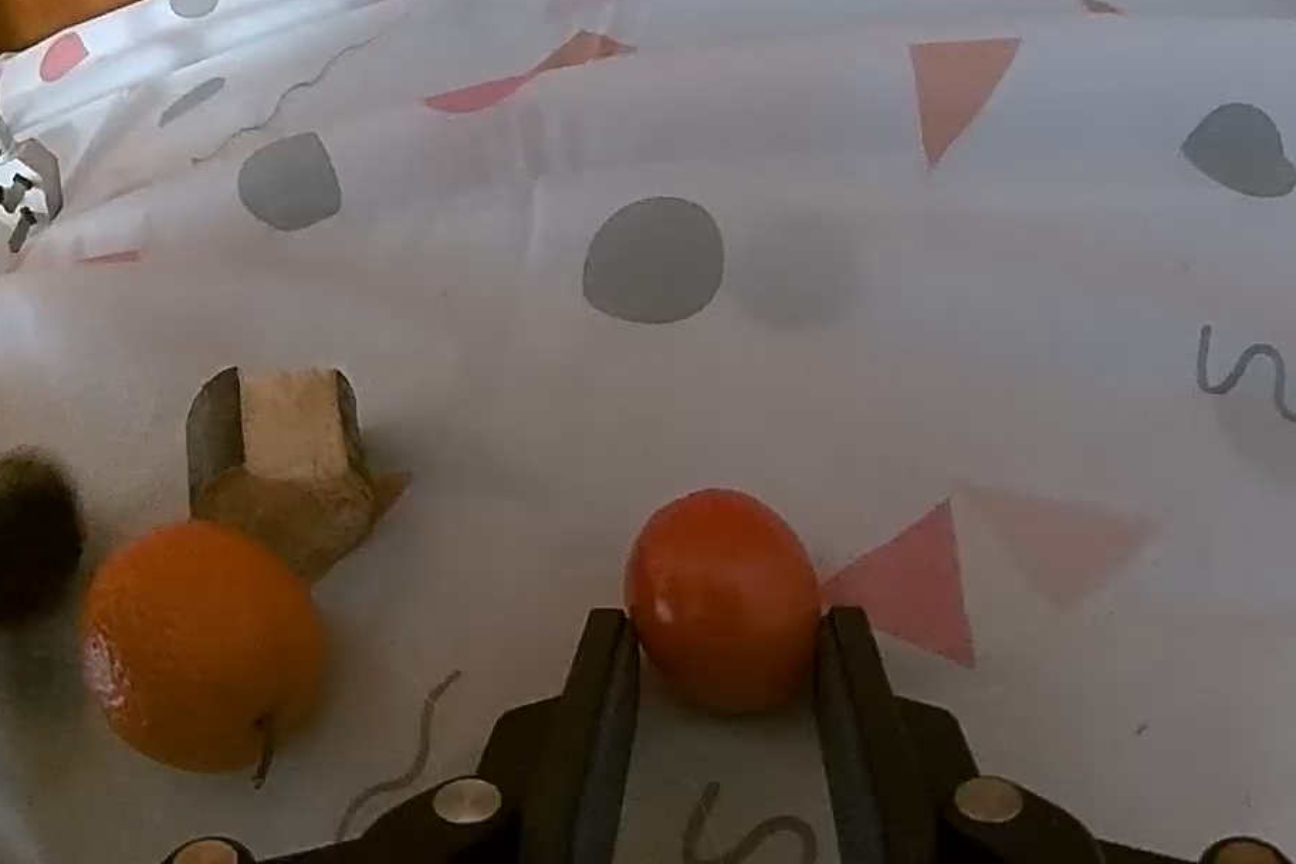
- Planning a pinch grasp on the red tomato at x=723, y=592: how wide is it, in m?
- 0.025 meters
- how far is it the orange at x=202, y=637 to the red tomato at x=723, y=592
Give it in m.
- 0.073 meters
